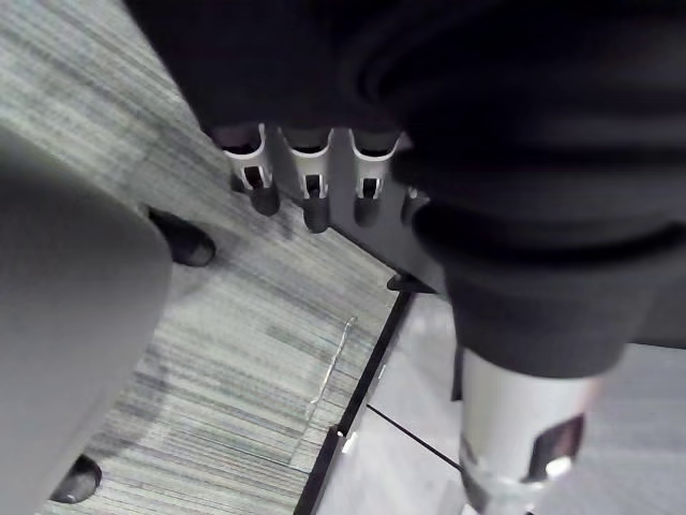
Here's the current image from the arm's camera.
> What distance separates point (504, 296) from the camera? Reply in plain English.
The estimated depth of point (504, 296) from the camera is 6.3 centimetres.
> Would you say point (255, 197) is behind point (527, 424), depth-wise, from the camera's view? Reply YES or NO.
YES
> State how much farther from the camera point (646, 450) is than point (397, 106). Reply in plain English.
The camera's distance to point (646, 450) is greater than its distance to point (397, 106) by 24.9 centimetres.
> Point (378, 298) is how far from the camera? Reply in plain English.
The distance between the lens and point (378, 298) is 70.8 centimetres.
> Point (47, 50) — depth? Reply in plain English.
Seen from the camera, point (47, 50) lies at a depth of 44.7 centimetres.
> How long would a straight line from point (378, 298) to point (47, 50) be? Reply in plain English.
The direct distance between point (378, 298) and point (47, 50) works out to 65.9 centimetres.
